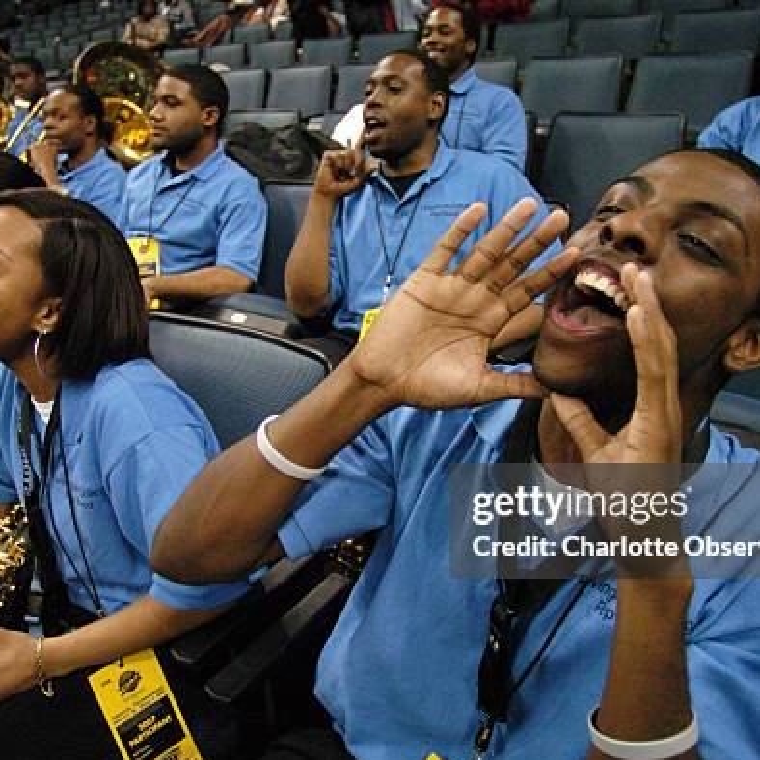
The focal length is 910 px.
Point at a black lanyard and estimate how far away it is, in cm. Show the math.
Pixel: (45, 514)
Endpoints: (27, 394), (74, 624)
Size in pixels = √((74 − 27)² + (624 − 394)²) = 235 px
Physical size ≈ 29.9 cm
Depth = focal length × physical size ÷ size in pixels = 910 × 29.9 ÷ 235 = 115.8 cm
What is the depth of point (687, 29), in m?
3.132
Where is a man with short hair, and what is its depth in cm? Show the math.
Pixel: (390, 201)
Endpoints: (317, 344), (444, 74)
Size in pixels = √((444 − 317)² + (344 − 74)²) = 298 px
Physical size ≈ 62.3 cm
Depth = focal length × physical size ÷ size in pixels = 910 × 62.3 ÷ 298 = 190.2 cm
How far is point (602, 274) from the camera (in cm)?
81.3
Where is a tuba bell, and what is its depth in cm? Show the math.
Pixel: (122, 93)
Endpoints: (107, 41), (141, 161)
Size in pixels = √((141 − 107)² + (161 − 41)²) = 125 px
Physical size ≈ 46.0 cm
Depth = focal length × physical size ÷ size in pixels = 910 × 46.0 ÷ 125 = 334.9 cm
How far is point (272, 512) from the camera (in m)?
0.883
